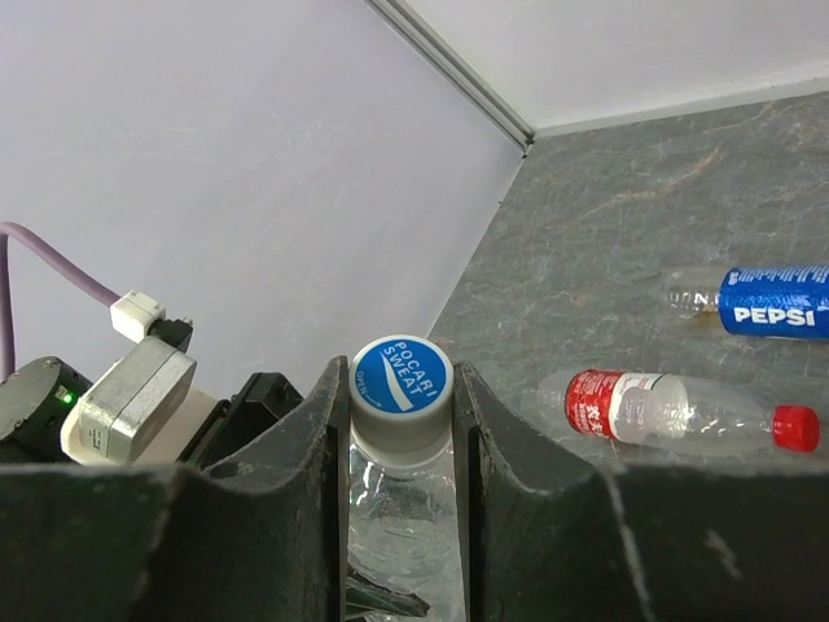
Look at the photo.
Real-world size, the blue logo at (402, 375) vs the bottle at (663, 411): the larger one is the bottle.
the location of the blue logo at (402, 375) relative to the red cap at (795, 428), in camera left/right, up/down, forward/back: 0.26 metres to the left, 0.06 metres up and 0.21 metres back
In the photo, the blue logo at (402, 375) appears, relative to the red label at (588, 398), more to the left.
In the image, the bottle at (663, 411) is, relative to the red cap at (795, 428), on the left.
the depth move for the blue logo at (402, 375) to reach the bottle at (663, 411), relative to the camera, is farther
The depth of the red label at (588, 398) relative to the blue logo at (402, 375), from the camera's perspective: farther.
